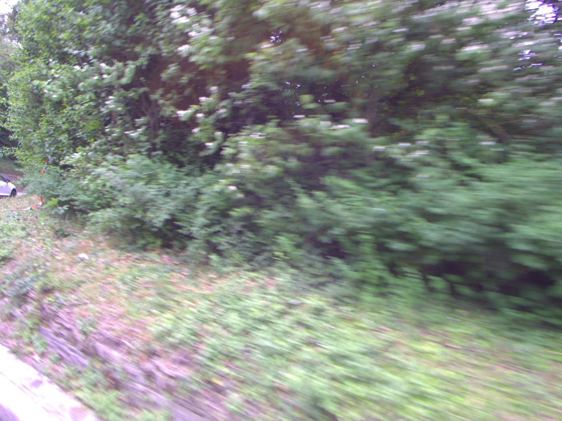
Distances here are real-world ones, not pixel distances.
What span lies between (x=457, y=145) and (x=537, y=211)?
89 centimetres

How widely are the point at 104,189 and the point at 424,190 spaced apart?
4483 millimetres

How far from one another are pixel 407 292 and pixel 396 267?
0.23 meters

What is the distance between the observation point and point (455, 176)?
3059 millimetres

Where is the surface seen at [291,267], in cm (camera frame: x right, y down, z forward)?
(10, 52, 350)

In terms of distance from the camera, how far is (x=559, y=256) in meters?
2.20

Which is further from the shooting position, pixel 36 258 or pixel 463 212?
pixel 36 258

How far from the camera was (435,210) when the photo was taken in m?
2.72

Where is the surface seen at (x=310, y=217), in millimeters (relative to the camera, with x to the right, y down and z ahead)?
(277, 67, 3407)

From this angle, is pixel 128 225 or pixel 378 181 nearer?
pixel 378 181

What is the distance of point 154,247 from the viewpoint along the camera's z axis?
439 cm

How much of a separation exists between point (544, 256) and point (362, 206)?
118cm

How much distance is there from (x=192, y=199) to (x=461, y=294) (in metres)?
2.87

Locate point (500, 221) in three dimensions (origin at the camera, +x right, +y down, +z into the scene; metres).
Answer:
(1.45, 0.07, 2.41)

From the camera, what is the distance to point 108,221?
14.4 feet

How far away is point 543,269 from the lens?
2211 millimetres

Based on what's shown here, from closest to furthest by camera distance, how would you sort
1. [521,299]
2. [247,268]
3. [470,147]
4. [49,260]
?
[521,299]
[470,147]
[247,268]
[49,260]

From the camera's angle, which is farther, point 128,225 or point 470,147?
point 128,225

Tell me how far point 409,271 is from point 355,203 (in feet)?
2.23

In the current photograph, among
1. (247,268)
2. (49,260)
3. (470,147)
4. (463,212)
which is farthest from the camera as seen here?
(49,260)

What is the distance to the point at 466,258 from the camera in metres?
2.60

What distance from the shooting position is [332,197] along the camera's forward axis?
341 centimetres

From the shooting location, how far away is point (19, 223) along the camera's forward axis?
6426 mm
